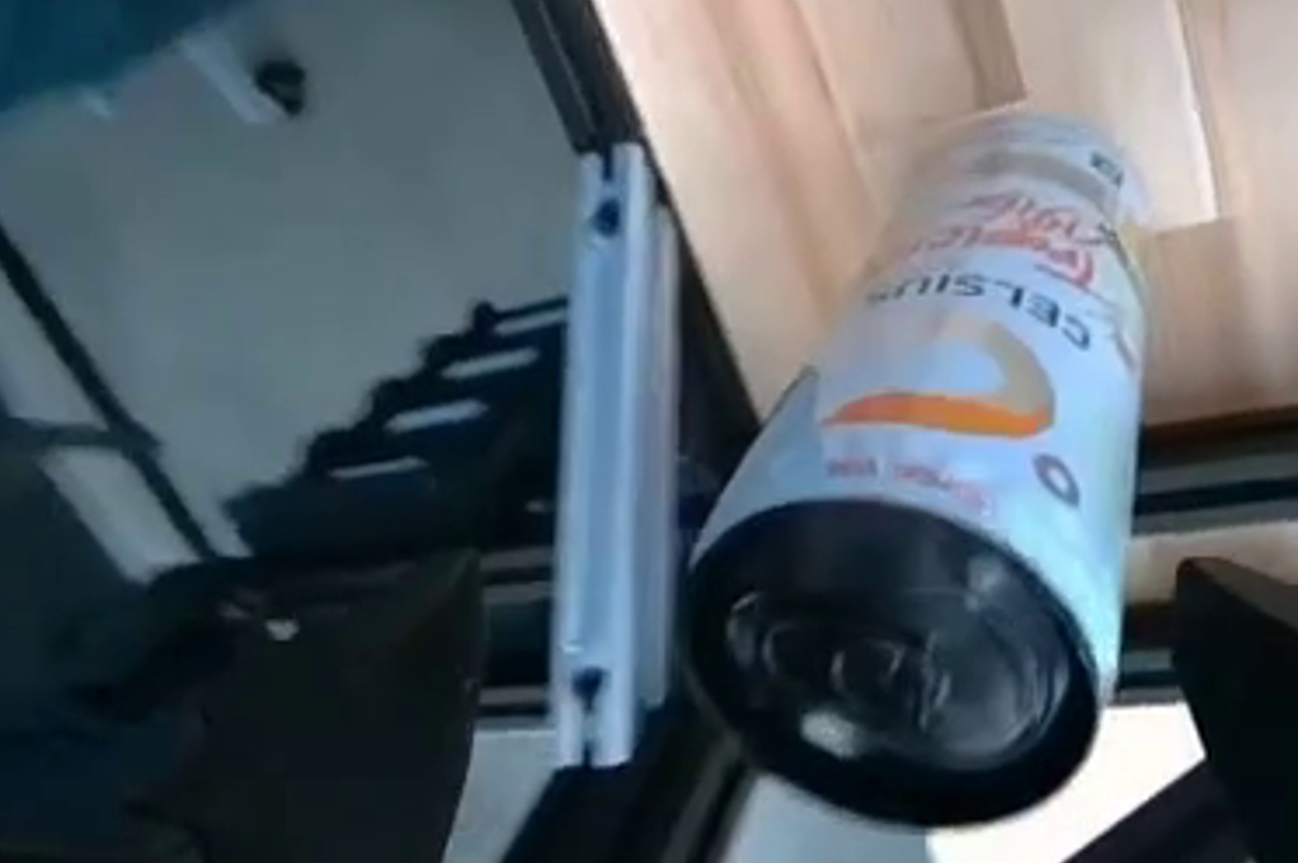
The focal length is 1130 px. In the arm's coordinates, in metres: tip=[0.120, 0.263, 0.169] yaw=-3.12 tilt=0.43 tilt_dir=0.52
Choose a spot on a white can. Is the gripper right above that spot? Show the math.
White can: at (941, 509)
Going straight down, the gripper lands at: (996, 315)
Error right in the image ≈ 0.002 m
Error up in the image ≈ -0.008 m
Image right, in the arm's axes = (cos(yaw), sin(yaw)) = (cos(-3.12), sin(-3.12)) = (-1.000, -0.022)
Image up, in the arm's axes = (-sin(yaw), cos(yaw)) = (0.022, -1.000)
Move = error right × image right + error up × image up = 0.002 × (-1.000, -0.022) + (-0.008) × (0.022, -1.000) = (-0.002, 0.008) m
New position = tip + move = (0.120, 0.263) + (-0.002, 0.008) = (0.118, 0.271) m
Length of the move = √((-0.002)² + 0.008²) = 0.008 m
Lined up (within 0.02 m)? 0.008 < 0.02, so yes
